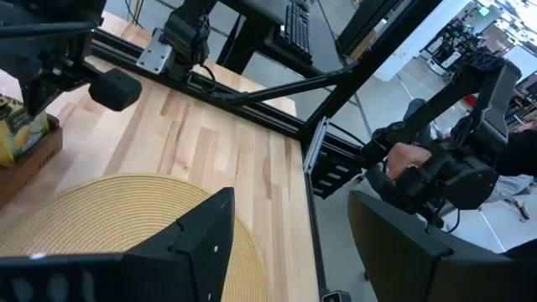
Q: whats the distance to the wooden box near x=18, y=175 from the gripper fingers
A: roughly 40.4 centimeters
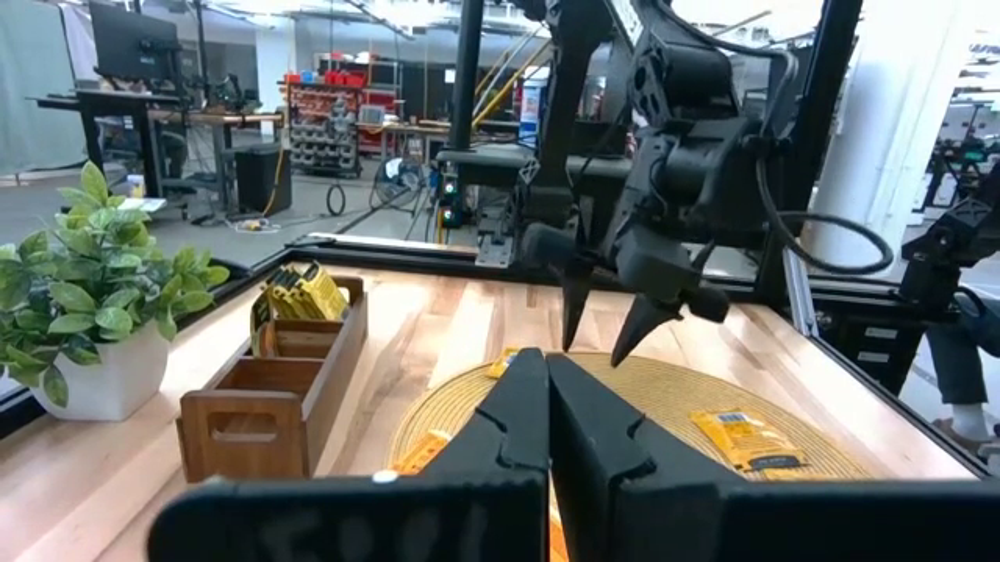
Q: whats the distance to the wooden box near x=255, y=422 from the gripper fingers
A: roughly 27.9 centimeters
